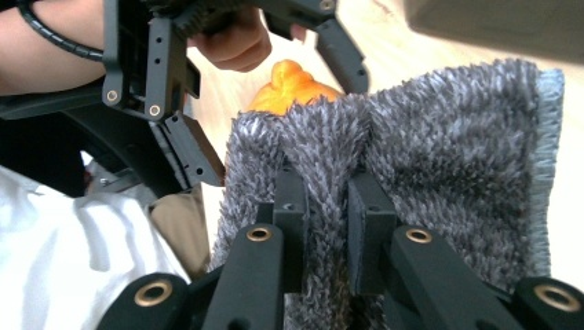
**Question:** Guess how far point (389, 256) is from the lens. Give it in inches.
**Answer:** 2.8 in

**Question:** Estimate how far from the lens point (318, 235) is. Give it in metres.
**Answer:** 0.087 m

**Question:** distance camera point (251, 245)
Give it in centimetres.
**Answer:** 6.5 cm

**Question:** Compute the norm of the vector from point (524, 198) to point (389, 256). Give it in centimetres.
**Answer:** 5.1 cm

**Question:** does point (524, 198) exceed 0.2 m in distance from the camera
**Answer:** No

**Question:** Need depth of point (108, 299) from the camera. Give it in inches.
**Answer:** 10.3 in

